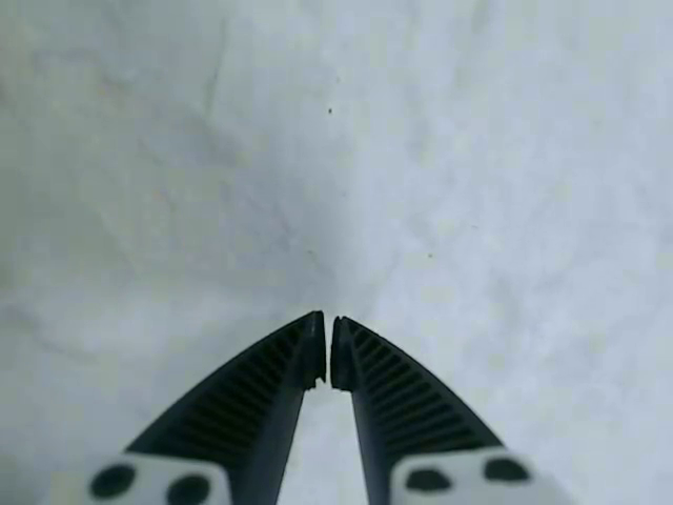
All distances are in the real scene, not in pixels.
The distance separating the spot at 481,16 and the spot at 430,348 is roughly 89 mm.
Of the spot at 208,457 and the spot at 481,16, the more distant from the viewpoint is the spot at 481,16.
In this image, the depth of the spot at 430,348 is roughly 138 mm.
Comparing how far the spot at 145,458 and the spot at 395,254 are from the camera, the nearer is the spot at 145,458.
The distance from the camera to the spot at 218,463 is 80 mm.
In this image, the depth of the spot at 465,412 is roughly 89 mm.
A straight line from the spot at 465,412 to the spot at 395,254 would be 51 mm long.
